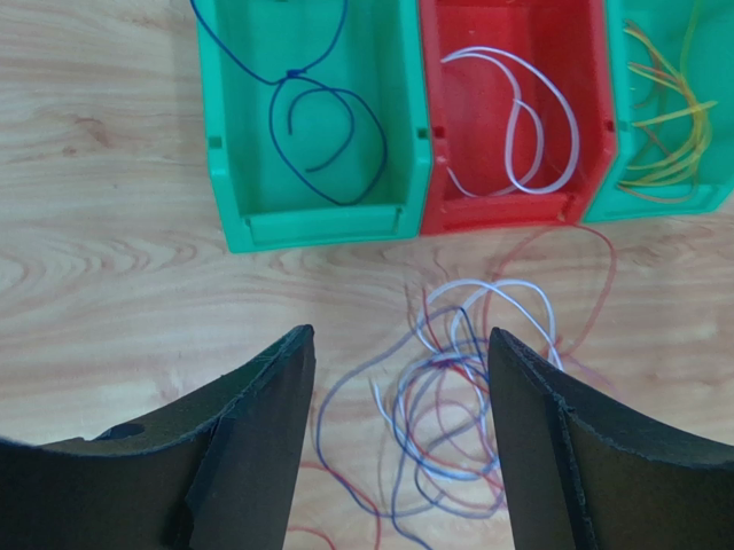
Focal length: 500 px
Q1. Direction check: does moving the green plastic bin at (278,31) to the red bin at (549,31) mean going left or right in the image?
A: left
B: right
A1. B

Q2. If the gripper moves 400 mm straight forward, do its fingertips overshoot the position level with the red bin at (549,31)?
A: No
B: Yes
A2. B

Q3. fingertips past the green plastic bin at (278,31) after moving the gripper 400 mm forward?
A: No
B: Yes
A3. B

